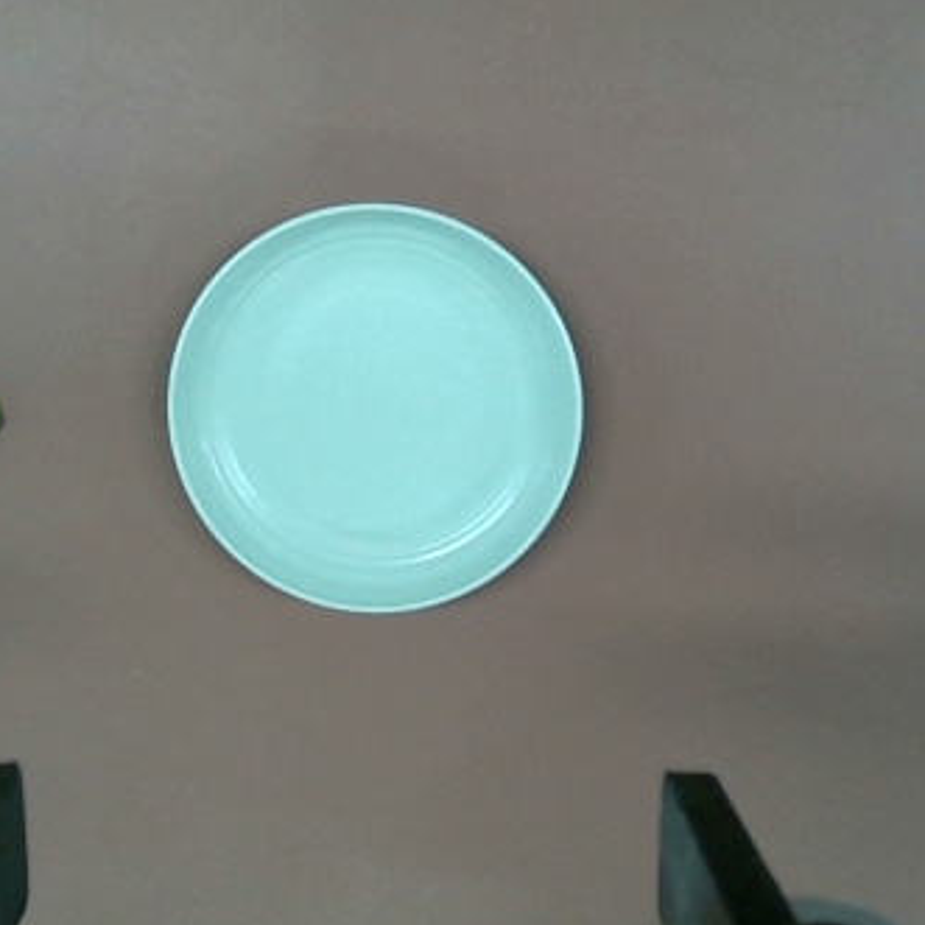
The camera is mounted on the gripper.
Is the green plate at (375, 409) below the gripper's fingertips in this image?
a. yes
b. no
b. no
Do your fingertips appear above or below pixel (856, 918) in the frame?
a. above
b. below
a. above
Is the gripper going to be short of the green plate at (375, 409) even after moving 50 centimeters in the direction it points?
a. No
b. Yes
a. No
